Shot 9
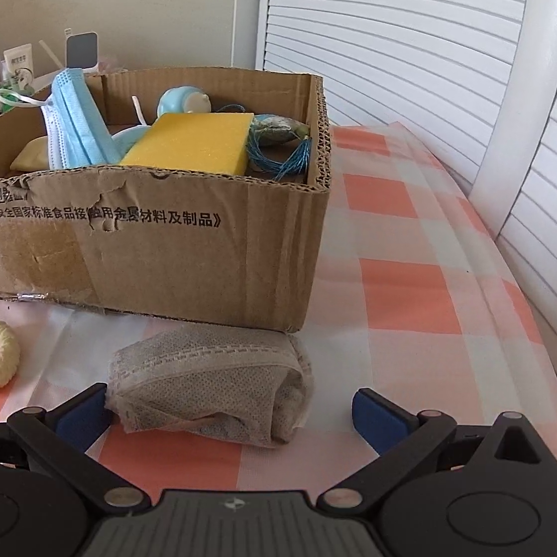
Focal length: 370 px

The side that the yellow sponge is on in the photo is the left.
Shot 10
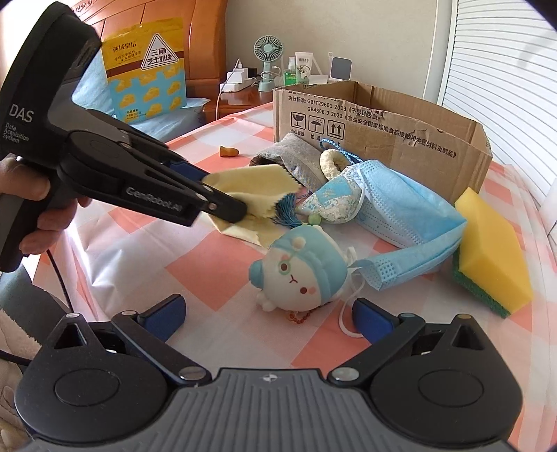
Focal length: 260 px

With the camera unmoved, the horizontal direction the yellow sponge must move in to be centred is left.
